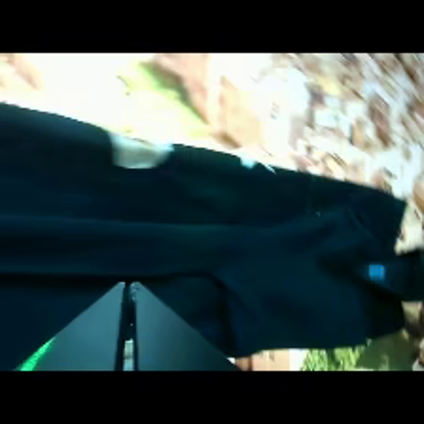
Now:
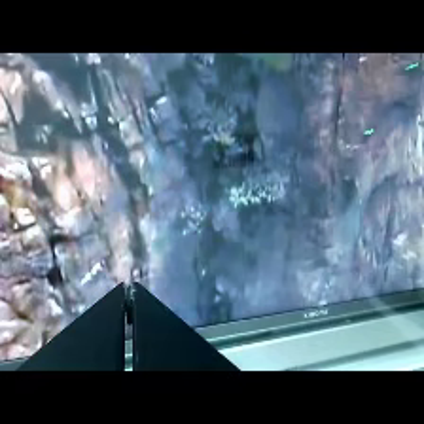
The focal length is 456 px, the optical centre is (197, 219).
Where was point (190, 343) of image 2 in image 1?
on the gripper
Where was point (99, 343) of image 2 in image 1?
on the gripper
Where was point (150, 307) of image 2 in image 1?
on the gripper
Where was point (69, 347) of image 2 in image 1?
on the gripper
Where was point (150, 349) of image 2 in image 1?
on the gripper
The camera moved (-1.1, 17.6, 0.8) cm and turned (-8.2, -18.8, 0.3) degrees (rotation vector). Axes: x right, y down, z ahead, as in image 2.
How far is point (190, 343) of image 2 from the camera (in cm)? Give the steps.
Match in image 1: it moves with the camera, so can't triangulate
Depth ≈ 11.2 cm
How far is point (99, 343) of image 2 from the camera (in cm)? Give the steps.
Match in image 1: it moves with the camera, so can't triangulate
Depth ≈ 11.2 cm
